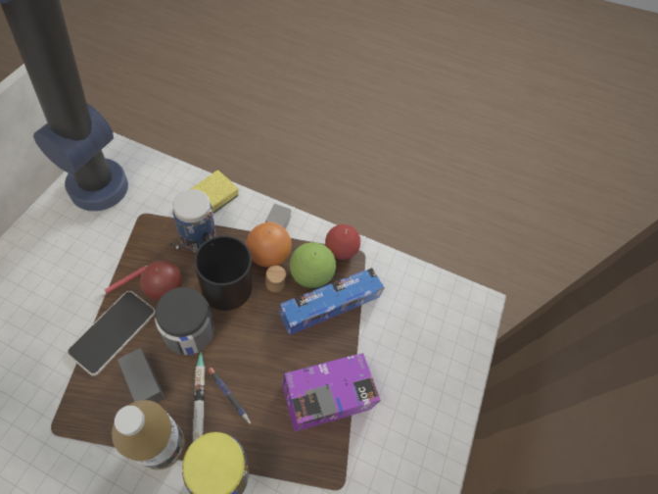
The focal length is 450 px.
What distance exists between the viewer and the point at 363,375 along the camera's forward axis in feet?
2.25

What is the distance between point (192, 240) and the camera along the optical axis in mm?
786

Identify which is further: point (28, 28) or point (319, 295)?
point (319, 295)

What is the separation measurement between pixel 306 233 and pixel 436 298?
270 millimetres

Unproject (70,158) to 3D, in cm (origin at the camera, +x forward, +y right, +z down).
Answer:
(71.1, -42.8, -14.7)

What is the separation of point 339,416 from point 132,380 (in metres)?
0.32

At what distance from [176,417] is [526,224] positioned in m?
1.76

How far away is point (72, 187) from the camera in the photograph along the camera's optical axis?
2.710 feet

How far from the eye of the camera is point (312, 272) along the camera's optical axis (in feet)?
2.52

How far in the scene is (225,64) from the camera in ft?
7.63

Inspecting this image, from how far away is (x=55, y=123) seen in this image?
671 mm

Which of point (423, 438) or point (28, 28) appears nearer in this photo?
point (28, 28)

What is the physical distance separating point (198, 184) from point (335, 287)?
1.136 feet

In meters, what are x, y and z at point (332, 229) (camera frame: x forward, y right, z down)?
(0.835, 0.004, -0.031)

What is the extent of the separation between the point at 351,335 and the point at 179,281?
1.014 feet

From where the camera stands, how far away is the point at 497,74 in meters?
2.55

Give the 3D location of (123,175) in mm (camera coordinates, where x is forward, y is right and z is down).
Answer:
(859, -406, -140)

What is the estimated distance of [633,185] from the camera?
2228 millimetres

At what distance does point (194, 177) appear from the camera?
0.92 m

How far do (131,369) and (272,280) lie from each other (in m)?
0.27
